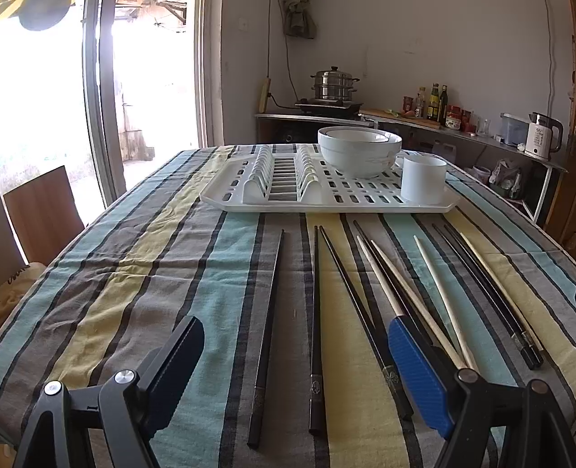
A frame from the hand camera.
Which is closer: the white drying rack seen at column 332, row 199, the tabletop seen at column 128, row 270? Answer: I'd say the tabletop.
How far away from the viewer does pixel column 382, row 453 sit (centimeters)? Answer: 11.1 cm from the camera.
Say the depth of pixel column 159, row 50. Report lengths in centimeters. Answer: Roughly 211.3 cm from the viewpoint.
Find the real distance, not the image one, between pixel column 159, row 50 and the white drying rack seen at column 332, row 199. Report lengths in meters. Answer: Best guess: 2.827 m.
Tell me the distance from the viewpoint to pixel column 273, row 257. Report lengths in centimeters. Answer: Looks like 27.8 cm.
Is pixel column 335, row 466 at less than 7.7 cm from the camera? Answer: no
